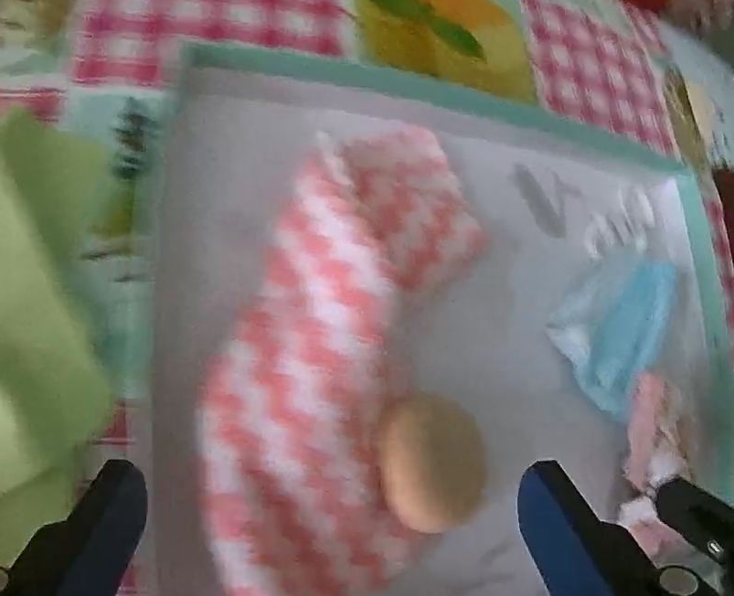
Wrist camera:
> Locate a zigzag cloth and estimate the distance from the camera (centimetres).
(x=323, y=348), 17.2 cm
> Say how far point (x=407, y=380) is from point (x=410, y=292).
approx. 3.6 cm
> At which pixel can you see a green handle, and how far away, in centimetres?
no green handle visible
> how far behind point (x=473, y=479), depth-wise, is the tray at (x=545, y=301)?
approx. 6.4 cm
> How far does point (x=473, y=104) sit from point (x=188, y=51)?
approx. 12.5 cm
